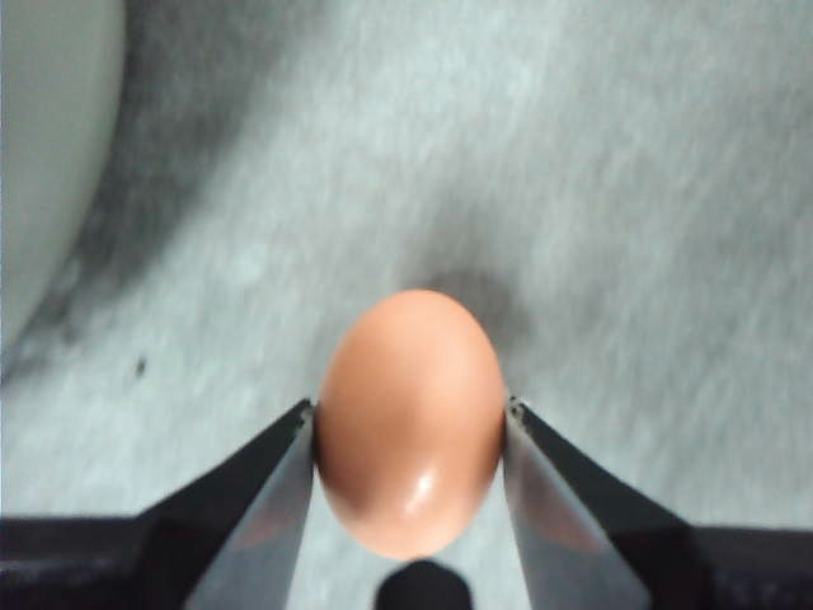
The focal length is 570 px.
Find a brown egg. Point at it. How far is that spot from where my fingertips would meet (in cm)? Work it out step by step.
Where the fingertips would meet: pixel (416, 413), depth: about 13.4 cm
Brown egg: pixel (410, 416), depth: about 11.1 cm
Forward = object depth - fingertip depth = 11.1 - 13.4 = -2.3 cm
Right of the fingertips: about -0.1 cm
Down from the fingertips: about -0.4 cm
Straight-line distance = sqrt(forward^2 + right^2 + down^2) = sqrt((-2.3)^2 + (-0.1)^2 + (-0.4)^2) = 2.3 cm
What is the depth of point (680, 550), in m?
0.064
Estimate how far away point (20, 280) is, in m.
0.125
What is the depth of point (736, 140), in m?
0.150
